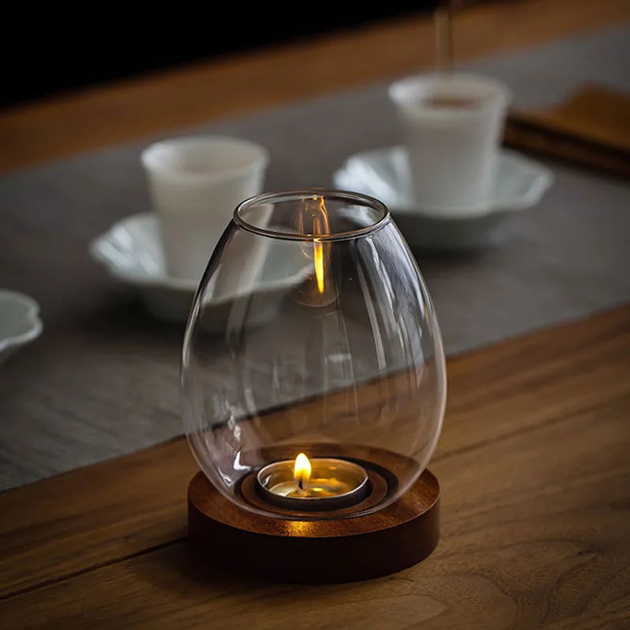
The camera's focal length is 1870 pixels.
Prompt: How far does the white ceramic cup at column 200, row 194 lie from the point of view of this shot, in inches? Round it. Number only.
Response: 34

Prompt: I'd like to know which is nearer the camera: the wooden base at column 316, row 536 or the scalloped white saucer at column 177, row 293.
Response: wooden base

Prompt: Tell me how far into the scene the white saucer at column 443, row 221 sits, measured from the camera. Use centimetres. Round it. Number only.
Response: 93

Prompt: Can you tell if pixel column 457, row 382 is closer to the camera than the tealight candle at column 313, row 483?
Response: no

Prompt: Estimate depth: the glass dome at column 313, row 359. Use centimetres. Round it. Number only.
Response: 65

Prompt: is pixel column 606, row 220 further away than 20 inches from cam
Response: yes

